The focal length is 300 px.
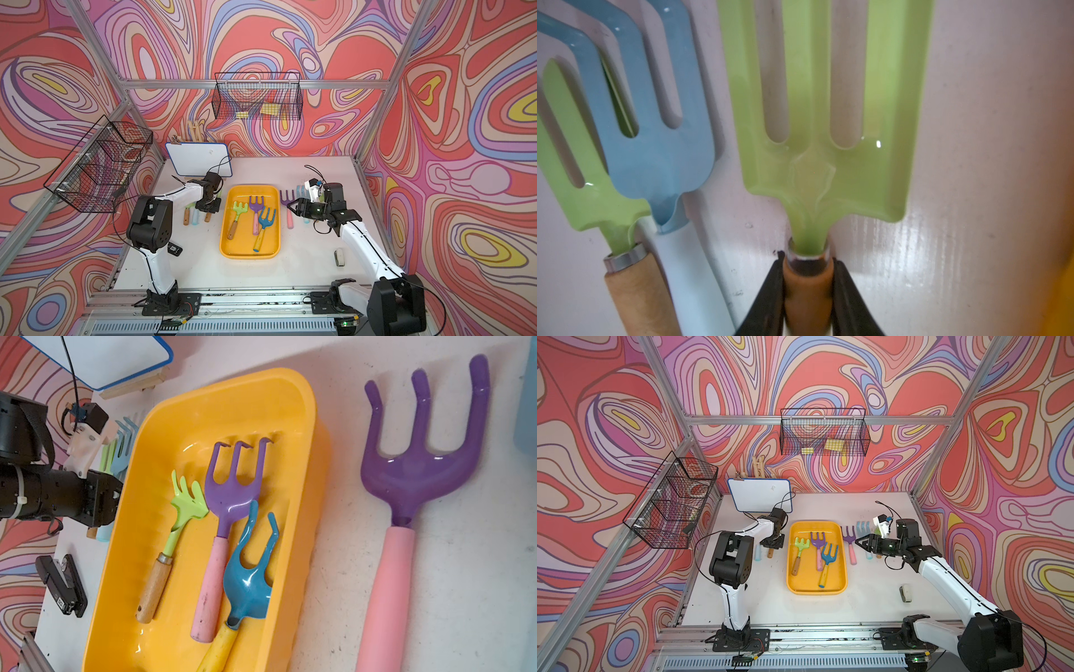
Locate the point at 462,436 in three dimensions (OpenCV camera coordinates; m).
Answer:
(0.131, -0.042, 0.245)

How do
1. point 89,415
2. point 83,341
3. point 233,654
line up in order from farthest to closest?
point 83,341 > point 89,415 > point 233,654

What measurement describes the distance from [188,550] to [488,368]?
30.9cm

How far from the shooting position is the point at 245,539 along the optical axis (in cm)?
31.0

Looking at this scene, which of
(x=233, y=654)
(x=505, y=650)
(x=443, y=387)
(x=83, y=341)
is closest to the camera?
(x=505, y=650)

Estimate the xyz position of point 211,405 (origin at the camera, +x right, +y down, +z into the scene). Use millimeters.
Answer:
(-64, -99, 324)

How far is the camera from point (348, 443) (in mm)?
289

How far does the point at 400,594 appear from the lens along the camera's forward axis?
22.1 cm

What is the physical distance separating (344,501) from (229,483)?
0.122 metres

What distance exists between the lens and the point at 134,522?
37.4 cm

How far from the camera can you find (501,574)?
0.692 feet

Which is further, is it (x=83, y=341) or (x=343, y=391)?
(x=83, y=341)

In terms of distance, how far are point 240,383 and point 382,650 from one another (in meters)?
0.232

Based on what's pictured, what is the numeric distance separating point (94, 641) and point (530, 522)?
0.415m

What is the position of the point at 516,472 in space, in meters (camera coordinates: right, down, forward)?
(0.150, -0.016, 0.224)

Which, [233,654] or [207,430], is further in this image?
[207,430]

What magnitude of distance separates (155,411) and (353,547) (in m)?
0.273

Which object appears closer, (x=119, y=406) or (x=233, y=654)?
(x=233, y=654)

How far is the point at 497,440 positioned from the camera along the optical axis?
0.233m

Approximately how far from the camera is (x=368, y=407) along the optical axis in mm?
288

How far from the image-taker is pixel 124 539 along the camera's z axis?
364mm

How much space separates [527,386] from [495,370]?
26 mm

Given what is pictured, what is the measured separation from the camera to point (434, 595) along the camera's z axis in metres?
0.224
